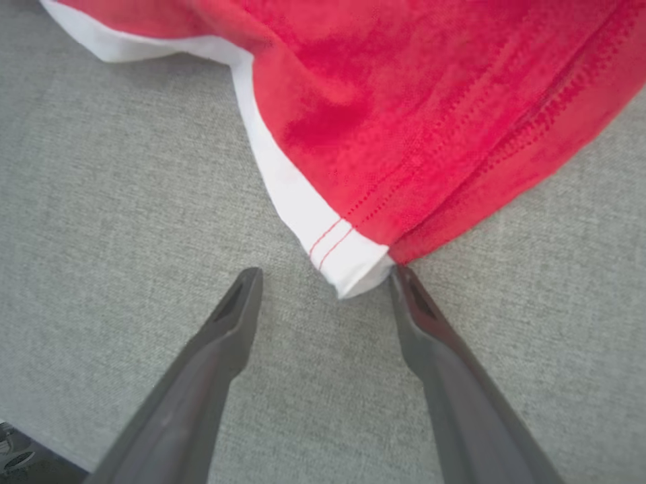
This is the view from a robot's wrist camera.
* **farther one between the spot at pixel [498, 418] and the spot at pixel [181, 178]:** The spot at pixel [181, 178].
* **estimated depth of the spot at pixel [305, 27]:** 4.1 inches.
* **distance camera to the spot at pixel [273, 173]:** 4.2 inches.
